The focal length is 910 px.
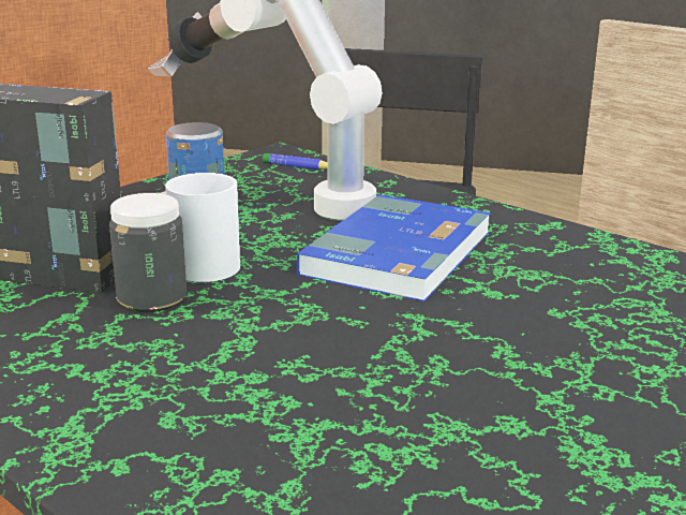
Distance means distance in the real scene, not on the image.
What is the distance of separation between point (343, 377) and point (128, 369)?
0.654 feet

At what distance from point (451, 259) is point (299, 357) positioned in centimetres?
26.4

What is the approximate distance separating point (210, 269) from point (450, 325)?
278 millimetres

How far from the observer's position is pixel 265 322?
3.069 feet

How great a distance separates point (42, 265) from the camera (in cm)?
100.2

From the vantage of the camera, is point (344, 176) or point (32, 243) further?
point (344, 176)

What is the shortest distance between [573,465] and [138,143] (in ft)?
3.93

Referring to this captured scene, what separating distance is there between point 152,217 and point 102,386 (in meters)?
0.18

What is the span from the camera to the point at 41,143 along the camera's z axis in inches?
37.15

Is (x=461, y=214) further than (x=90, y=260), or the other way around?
(x=461, y=214)

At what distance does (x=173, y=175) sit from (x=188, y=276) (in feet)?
0.74

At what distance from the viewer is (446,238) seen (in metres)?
1.08

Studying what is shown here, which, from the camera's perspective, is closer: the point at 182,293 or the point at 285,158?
the point at 182,293

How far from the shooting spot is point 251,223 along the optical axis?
1.20 metres

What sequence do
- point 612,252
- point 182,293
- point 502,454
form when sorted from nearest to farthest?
point 502,454
point 182,293
point 612,252

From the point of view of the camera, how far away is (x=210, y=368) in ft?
2.78

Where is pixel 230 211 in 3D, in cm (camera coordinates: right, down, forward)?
(-12.4, -5.1, 101.4)

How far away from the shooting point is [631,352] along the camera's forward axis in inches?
34.75

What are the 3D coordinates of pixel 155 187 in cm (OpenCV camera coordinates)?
(-27.1, -10.2, 132.8)

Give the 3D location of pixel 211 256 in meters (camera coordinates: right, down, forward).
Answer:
(-0.146, -0.001, 1.016)

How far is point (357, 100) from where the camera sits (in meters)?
1.15

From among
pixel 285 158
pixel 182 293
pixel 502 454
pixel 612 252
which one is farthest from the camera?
pixel 285 158

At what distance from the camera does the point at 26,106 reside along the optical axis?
3.057ft
